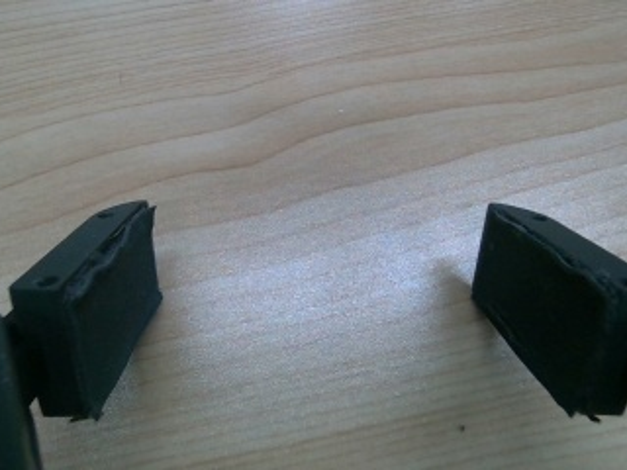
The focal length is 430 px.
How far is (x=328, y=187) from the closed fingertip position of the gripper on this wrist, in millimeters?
16

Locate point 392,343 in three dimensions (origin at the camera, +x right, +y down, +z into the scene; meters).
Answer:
(0.019, 0.026, 0.103)

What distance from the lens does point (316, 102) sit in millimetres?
132

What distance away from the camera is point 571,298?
6.4 centimetres

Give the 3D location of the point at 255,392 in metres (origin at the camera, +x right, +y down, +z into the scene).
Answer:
(-0.013, 0.036, 0.097)

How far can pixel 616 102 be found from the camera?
138mm

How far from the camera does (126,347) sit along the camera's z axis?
0.234 ft

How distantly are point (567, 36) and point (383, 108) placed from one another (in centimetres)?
7.3

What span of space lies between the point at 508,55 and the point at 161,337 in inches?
5.46

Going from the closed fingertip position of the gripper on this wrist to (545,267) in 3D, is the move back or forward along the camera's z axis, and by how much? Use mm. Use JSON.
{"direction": "back", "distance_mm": 39}

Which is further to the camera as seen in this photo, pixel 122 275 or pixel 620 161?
pixel 620 161

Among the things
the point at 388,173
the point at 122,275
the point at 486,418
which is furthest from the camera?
the point at 388,173

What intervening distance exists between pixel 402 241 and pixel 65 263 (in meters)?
0.080

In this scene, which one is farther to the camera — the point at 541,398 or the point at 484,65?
the point at 484,65

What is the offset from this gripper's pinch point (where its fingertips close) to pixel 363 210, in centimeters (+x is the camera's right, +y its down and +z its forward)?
(1.5, -0.2, 0.9)

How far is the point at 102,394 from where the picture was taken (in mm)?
66

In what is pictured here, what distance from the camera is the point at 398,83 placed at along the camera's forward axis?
137 mm

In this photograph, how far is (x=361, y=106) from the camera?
0.432 ft

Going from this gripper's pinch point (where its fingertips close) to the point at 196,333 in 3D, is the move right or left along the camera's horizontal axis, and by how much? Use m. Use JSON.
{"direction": "left", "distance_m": 0.027}

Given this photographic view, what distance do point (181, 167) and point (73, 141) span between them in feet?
0.112

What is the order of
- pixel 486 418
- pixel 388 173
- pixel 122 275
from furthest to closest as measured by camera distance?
1. pixel 388 173
2. pixel 486 418
3. pixel 122 275

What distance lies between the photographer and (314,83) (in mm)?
135

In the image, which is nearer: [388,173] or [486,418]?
[486,418]

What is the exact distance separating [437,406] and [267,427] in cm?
3.9

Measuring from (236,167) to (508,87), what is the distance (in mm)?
90

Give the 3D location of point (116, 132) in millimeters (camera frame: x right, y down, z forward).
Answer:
(-59, -31, 123)

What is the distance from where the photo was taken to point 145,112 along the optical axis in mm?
127
